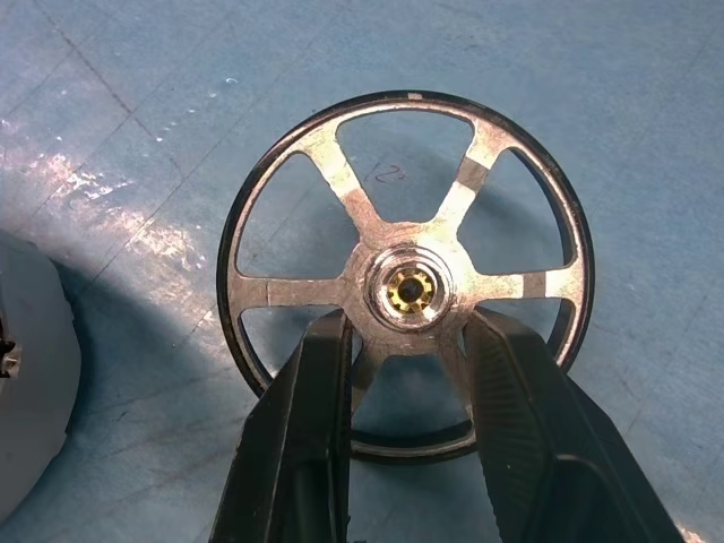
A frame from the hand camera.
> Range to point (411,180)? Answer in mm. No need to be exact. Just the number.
146
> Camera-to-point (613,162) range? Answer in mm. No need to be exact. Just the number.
146
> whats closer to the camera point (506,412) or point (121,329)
point (506,412)
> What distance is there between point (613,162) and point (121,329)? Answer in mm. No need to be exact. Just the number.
164
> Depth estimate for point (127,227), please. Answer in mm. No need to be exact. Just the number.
142
